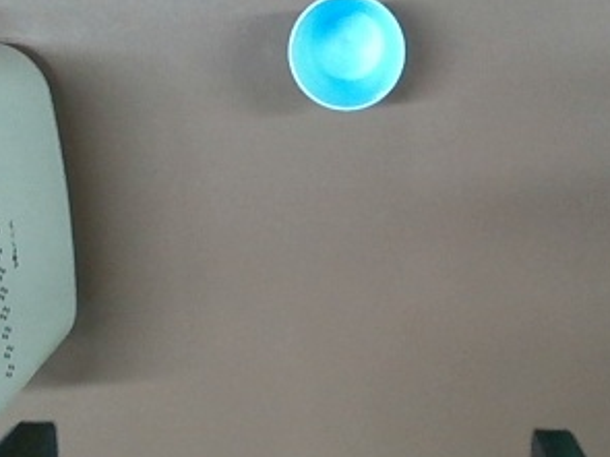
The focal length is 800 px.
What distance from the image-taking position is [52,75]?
624 millimetres

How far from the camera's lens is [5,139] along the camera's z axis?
52.5 centimetres

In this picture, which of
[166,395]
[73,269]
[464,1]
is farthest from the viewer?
[166,395]

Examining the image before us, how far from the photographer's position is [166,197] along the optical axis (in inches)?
25.42

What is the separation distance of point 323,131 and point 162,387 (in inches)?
10.17

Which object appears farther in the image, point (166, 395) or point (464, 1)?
point (166, 395)

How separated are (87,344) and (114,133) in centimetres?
18.1

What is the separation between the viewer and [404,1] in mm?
590

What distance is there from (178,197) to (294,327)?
14.3cm

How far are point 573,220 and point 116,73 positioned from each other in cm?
37.6

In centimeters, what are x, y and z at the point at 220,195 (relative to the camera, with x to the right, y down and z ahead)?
(-6.7, -2.7, 64.2)

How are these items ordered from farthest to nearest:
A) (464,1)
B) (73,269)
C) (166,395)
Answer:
(166,395)
(73,269)
(464,1)

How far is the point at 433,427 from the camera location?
685mm

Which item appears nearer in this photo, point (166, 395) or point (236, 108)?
point (236, 108)

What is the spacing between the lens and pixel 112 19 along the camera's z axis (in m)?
0.609

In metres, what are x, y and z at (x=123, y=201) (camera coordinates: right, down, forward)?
(-0.145, -0.022, 0.649)

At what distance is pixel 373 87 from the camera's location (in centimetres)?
56.2

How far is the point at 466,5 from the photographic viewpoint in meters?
0.588

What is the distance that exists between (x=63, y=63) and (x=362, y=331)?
0.320m

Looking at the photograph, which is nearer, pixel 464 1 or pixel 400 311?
pixel 464 1

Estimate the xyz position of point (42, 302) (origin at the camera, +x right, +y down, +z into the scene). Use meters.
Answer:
(-0.186, 0.052, 0.584)

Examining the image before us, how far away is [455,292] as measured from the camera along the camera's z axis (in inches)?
25.62

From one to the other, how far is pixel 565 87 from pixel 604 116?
1.52 inches
